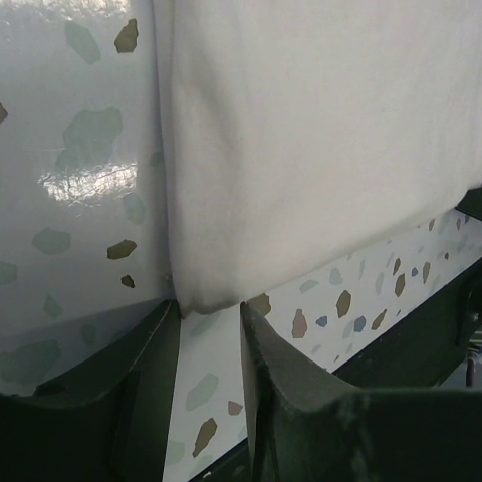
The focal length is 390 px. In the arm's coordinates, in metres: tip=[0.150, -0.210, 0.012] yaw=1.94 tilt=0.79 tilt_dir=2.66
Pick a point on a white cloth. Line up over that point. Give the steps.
White cloth: pixel (328, 125)
Going straight down, the gripper lands at: (207, 308)
Error right in the image ≈ 0.063 m
Error up in the image ≈ 0.065 m
Image right, in the arm's axes = (cos(yaw), sin(yaw)) = (cos(1.94), sin(1.94)) = (-0.361, 0.933)
Image up, in the arm's axes = (-sin(yaw), cos(yaw)) = (-0.933, -0.361)
Move = error right × image right + error up × image up = 0.063 × (-0.361, 0.933) + 0.065 × (-0.933, -0.361) = (-0.083, 0.035) m
Goal = tip + move = (0.150, -0.210) + (-0.083, 0.035) = (0.067, -0.175) m
Distance to move = √((-0.083)² + 0.035²) = 0.090 m
Already lined up (within 0.02 m)? 0.090 ≥ 0.02, so no
